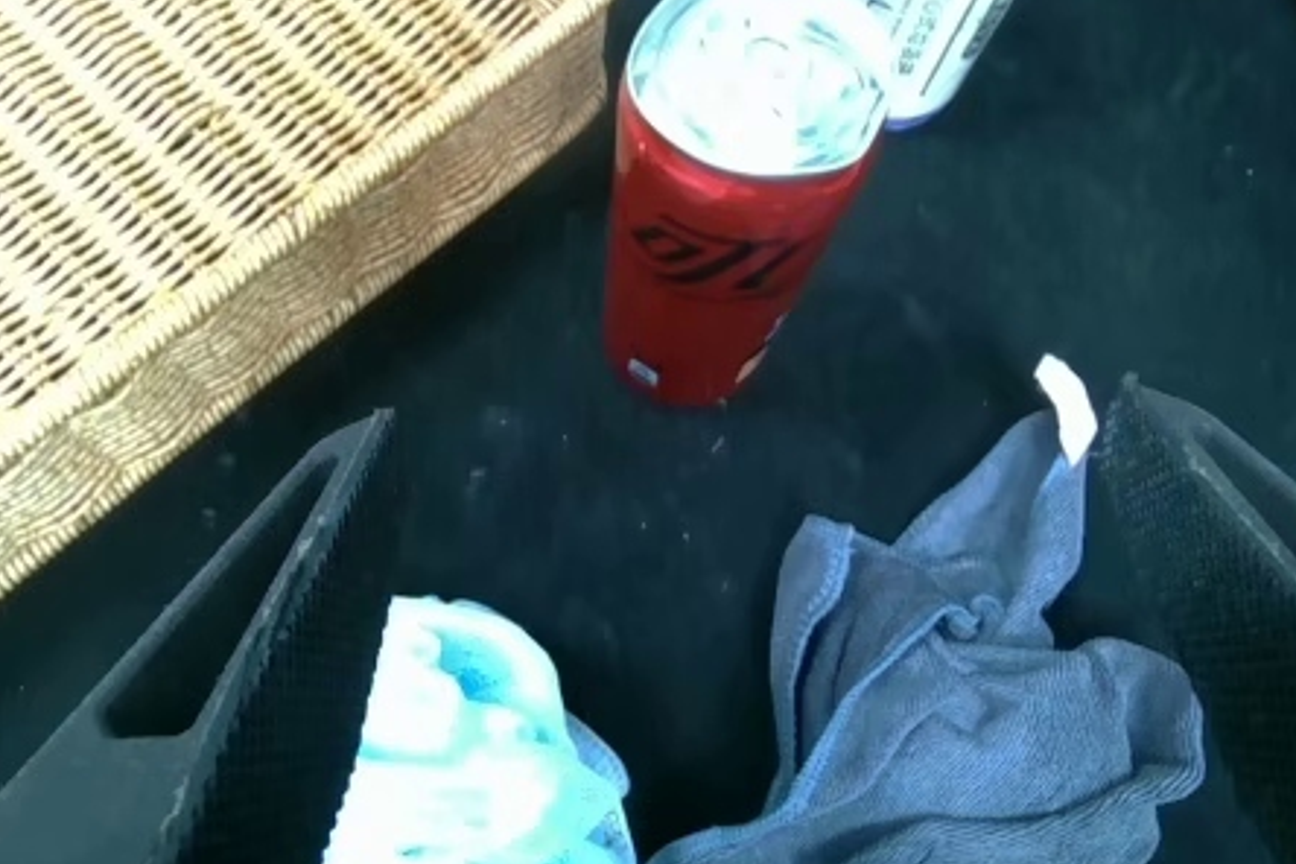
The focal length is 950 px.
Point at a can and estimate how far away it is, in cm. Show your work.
Position in the image: (731, 188)
Endpoints: (618, 147), (840, 221)
Size in pixels = sqrt((840 - 618)^2 + (221 - 147)^2) = 234 px
Physical size: about 5.0 cm
Distance from the camera = focal length * physical size / size in pixels = 950 * 5.0 / 234 = 20.3 cm
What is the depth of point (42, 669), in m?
0.276
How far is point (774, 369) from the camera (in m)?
0.328
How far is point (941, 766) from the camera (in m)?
0.260
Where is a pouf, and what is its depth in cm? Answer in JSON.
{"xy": [465, 815], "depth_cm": 19.6}
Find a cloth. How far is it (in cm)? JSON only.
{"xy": [961, 728], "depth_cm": 26.0}
